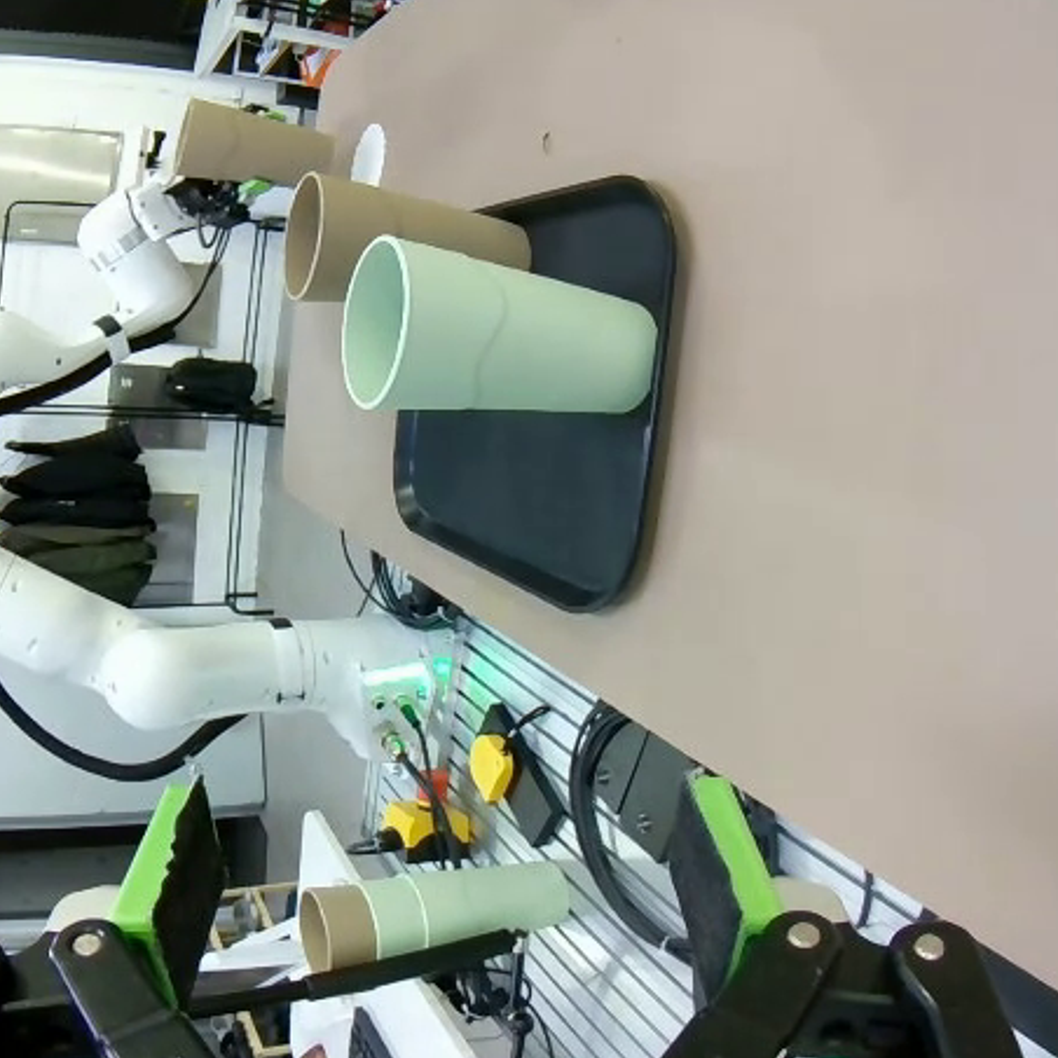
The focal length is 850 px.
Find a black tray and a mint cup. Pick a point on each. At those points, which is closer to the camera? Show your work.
Black tray: pixel (537, 495), depth: about 56.6 cm
Mint cup: pixel (448, 331), depth: about 38.2 cm
Depths: 38.2 < 56.6
Closer to the camera: mint cup
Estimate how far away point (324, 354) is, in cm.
97.6
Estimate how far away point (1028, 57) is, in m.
0.229
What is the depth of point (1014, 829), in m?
0.257
